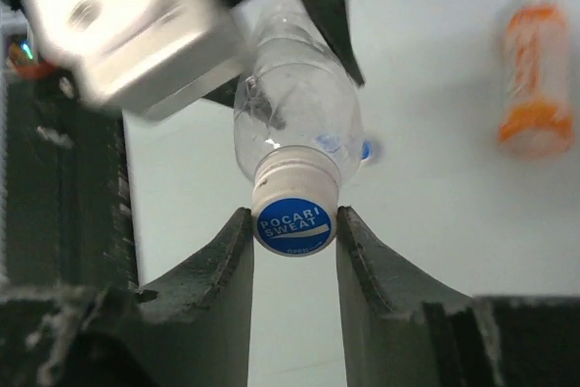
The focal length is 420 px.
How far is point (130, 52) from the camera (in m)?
0.099
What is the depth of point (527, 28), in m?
0.467
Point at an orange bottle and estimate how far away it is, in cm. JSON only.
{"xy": [537, 121], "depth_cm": 40.7}
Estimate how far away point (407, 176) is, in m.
0.441
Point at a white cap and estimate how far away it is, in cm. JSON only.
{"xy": [295, 195], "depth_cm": 13.1}
